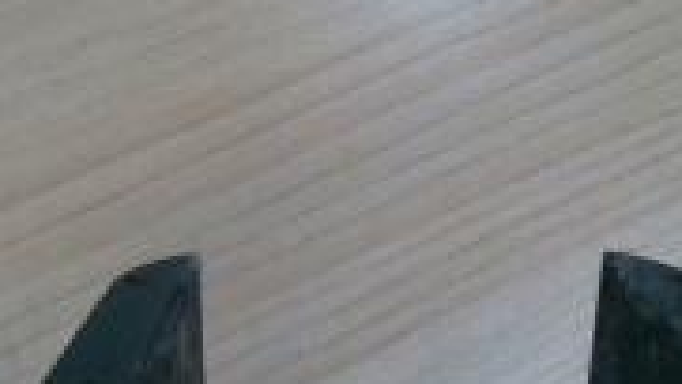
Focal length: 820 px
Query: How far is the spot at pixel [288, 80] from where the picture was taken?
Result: Somewhere near 20.8 centimeters.
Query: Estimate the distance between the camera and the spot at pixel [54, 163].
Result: 19.3 centimeters or so.
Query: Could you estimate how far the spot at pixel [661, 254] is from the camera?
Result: About 17.3 centimeters from the camera.
